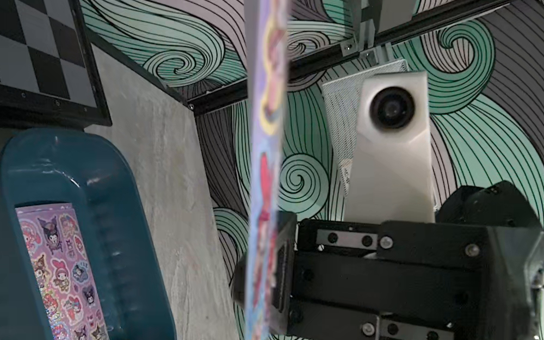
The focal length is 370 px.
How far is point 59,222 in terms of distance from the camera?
1.158ft

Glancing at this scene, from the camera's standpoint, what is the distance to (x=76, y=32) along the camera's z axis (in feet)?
1.361

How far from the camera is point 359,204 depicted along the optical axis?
0.753 ft

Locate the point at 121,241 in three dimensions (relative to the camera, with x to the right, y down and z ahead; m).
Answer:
(-0.172, 0.077, 0.397)

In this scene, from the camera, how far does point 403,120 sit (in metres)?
0.214

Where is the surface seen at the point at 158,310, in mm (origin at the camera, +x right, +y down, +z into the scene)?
(-132, 152, 397)

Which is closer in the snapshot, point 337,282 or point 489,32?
point 337,282

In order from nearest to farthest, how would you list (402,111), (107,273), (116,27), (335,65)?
(402,111)
(107,273)
(116,27)
(335,65)

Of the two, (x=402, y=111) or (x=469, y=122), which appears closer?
(x=402, y=111)

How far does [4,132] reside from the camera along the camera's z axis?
0.327m

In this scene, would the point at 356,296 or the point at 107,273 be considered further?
the point at 107,273

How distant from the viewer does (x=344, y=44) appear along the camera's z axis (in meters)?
0.806

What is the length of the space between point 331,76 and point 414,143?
0.642 metres

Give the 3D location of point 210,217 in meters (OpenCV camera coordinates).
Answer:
(-0.132, 0.097, 0.763)

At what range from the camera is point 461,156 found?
2.510 ft

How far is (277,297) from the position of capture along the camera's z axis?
8.33 inches

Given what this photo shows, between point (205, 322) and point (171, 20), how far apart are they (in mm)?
474

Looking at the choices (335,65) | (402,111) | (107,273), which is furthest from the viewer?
(335,65)

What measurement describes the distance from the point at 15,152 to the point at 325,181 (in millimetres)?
625

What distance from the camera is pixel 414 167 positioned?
0.215 meters

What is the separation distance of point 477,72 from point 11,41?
2.543ft

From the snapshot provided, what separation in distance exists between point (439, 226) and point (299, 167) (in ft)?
2.046

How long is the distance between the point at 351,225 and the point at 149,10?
0.485 meters
